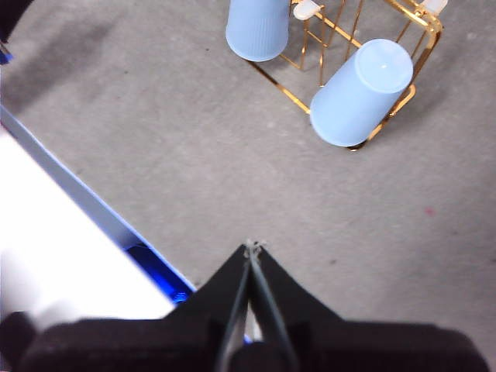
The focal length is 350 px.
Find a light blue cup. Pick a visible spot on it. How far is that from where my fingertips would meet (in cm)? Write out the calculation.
Where the fingertips would meet: at (256, 268), depth ~ 12.3 cm
Light blue cup: at (359, 96), depth ~ 33.3 cm
Ahead = object depth - fingertip depth = 33.3 - 12.3 = 21.0 cm
Right of the fingertips ~ 9.9 cm
Down from the fingertips ~ -11.4 cm
Distance = sqrt(ahead**2 + right**2 + down**2) = sqrt(21.0**2 + 9.9**2 + (-11.4)**2) = 25.9 cm
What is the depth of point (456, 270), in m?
0.409
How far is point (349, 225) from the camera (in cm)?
43.0
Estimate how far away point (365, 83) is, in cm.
31.8
